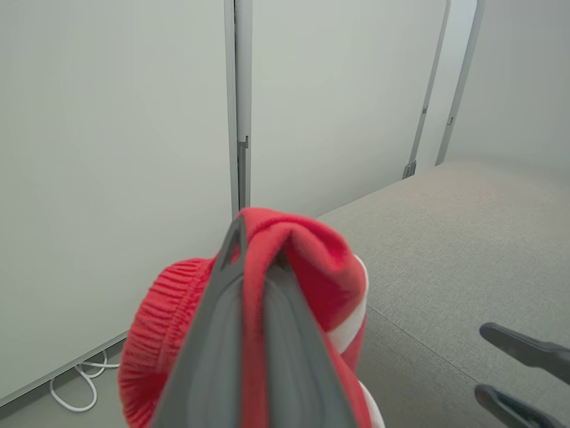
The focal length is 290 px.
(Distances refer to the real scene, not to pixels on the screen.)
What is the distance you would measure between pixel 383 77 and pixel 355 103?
0.18m

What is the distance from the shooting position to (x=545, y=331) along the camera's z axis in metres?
0.42

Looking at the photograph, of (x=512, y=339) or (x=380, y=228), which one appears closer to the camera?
(x=512, y=339)

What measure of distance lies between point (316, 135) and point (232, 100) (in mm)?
359

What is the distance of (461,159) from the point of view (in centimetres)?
121.4

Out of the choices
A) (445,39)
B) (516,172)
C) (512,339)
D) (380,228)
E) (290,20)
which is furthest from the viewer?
(445,39)

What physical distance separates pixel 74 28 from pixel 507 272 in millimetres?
835

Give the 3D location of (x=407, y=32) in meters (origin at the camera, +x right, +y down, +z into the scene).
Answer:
(0.456, -0.676, 1.079)

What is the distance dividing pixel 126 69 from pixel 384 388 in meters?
0.70

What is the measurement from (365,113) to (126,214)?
90.6 cm

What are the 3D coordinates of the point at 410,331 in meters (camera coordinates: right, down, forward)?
(0.184, 0.172, 0.441)

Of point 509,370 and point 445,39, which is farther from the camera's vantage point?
point 445,39

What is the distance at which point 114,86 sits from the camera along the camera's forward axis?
0.49m

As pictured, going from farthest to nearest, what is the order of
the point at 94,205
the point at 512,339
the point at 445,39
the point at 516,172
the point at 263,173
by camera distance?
the point at 445,39 → the point at 516,172 → the point at 263,173 → the point at 94,205 → the point at 512,339

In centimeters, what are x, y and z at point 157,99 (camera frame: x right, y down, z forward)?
(-26.0, -23.5, 56.1)

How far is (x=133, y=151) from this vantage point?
56.3cm

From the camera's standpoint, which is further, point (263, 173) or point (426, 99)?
point (426, 99)

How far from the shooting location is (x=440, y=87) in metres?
1.37

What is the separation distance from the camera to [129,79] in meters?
0.51

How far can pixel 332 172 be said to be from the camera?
3.668 ft

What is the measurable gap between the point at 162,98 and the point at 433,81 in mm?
1304

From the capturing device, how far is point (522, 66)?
3.610ft

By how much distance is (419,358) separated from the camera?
0.42m
